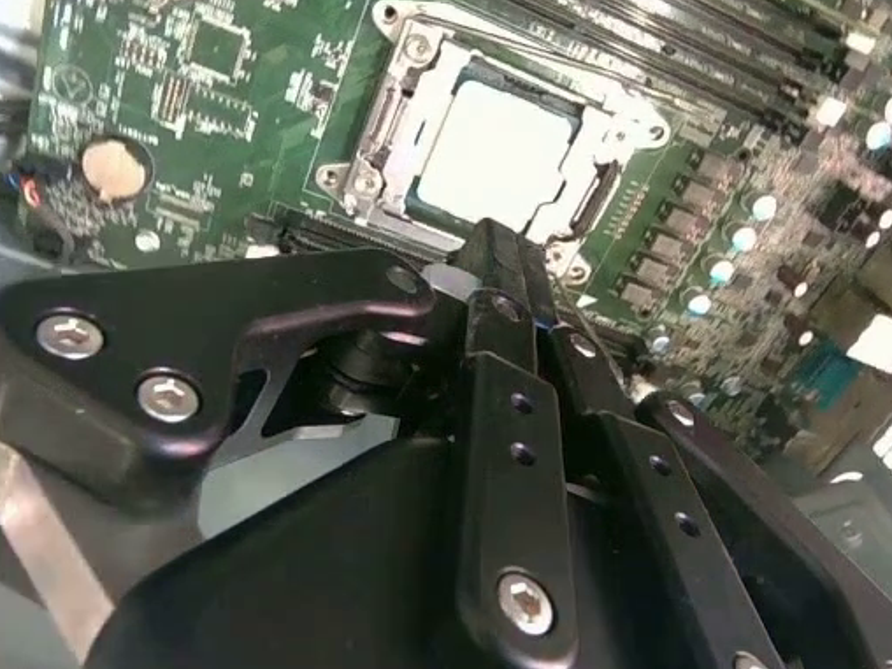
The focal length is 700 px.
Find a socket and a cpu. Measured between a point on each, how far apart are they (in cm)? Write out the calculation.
Socket: at (387, 143), depth ≈ 22.6 cm
Cpu: at (494, 143), depth ≈ 22.5 cm
Offset in the image plane ≈ 3.5 cm
Depth offset = 22.6 - 22.5 = 0.1 cm
Straight-line distance = sqrt(offset in the image plane^2 + depth offset^2) = sqrt(3.5^2 + 0.1^2) = 3.5 cm
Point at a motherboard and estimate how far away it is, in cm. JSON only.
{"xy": [229, 55], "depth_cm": 21.8}
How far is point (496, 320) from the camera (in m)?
0.12
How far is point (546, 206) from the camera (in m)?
0.24
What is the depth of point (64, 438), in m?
0.07
